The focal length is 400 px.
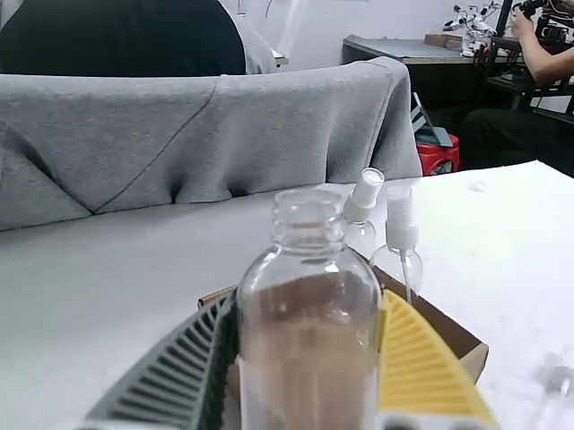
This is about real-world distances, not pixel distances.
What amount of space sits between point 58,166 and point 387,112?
36.9 cm

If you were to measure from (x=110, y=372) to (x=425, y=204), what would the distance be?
0.431 m

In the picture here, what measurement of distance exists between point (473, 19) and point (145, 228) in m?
1.684

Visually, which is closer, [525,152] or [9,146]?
[9,146]

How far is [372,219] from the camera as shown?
20.69 inches

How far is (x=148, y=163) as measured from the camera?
0.411m

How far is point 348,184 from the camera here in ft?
1.896

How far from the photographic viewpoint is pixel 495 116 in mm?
1338

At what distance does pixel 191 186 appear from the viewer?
47.8 centimetres

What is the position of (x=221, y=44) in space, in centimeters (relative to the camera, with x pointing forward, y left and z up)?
(58.9, 9.8, 24.9)

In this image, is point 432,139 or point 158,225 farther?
point 432,139

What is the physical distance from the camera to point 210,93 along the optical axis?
0.350m

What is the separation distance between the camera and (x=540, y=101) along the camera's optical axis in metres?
1.367

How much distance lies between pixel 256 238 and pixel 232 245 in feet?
0.101

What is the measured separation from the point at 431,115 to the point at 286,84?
60.58 inches

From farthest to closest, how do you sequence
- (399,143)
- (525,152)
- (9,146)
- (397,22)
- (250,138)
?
(397,22) > (525,152) > (399,143) > (250,138) > (9,146)

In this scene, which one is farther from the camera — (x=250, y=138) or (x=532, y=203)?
(x=532, y=203)

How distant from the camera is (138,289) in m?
0.399

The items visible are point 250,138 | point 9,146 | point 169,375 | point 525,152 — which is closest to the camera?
point 169,375

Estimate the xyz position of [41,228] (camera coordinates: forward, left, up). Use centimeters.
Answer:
(47.1, 28.7, -1.5)

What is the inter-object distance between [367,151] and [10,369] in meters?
0.443

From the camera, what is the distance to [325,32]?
1.952 metres

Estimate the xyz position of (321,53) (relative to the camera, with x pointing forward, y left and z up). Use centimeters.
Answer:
(199.8, -16.3, 80.3)
